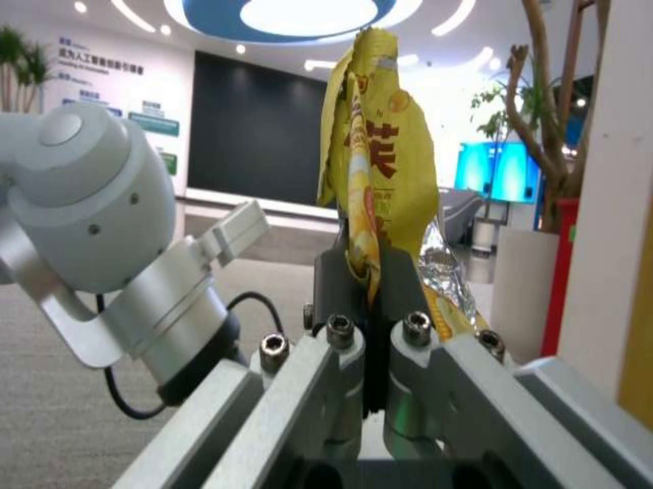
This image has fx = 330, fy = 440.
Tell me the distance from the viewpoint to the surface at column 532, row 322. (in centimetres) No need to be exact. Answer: By my estimate, the surface at column 532, row 322 is 136 cm from the camera.
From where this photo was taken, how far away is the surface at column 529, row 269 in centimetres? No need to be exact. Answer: The range from the camera to the surface at column 529, row 269 is 135 cm.
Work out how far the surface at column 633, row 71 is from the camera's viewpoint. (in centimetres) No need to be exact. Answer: The depth of the surface at column 633, row 71 is 82 cm.
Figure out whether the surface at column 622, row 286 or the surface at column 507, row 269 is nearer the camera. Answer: In the depth comparison of the surface at column 507, row 269 and the surface at column 622, row 286, the closer one is the surface at column 622, row 286.
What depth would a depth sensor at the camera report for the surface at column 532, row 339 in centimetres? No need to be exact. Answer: The surface at column 532, row 339 has a depth from the camera of 137 cm.
